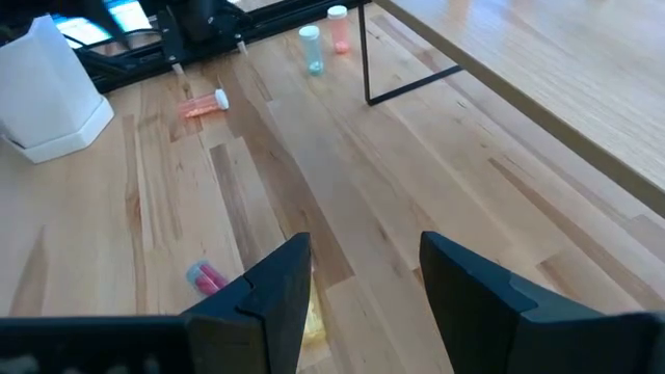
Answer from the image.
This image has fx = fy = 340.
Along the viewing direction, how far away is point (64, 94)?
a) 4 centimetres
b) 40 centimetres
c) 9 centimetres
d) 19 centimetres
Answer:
b)
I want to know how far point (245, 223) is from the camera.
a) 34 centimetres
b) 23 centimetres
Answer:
a)
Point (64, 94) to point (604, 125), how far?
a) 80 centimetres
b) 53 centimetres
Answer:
b)
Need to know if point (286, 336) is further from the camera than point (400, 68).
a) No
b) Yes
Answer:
a)
